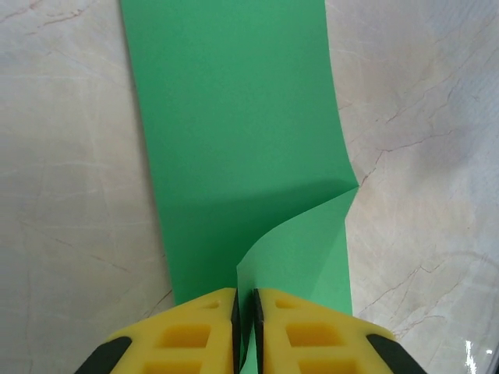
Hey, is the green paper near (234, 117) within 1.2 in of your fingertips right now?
no
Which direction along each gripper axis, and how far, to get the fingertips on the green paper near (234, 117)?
left by 0.2 in / up by 1.8 in / forward by 1.9 in
